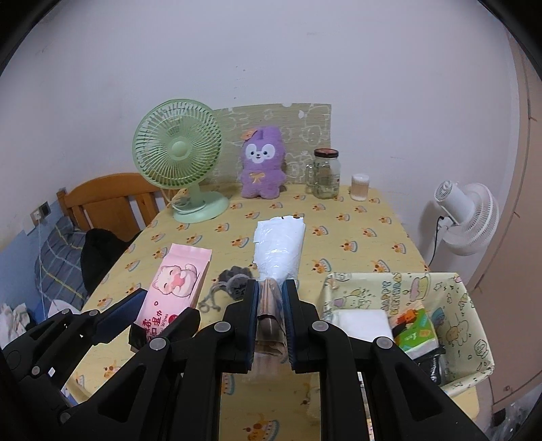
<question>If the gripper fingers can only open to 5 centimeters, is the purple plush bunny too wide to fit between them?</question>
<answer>Yep</answer>
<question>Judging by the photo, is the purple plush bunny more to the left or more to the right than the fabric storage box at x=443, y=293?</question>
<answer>Left</answer>
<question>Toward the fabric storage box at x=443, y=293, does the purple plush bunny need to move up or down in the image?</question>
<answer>Down</answer>
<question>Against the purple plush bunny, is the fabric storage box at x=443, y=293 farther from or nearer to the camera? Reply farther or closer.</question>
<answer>Closer</answer>
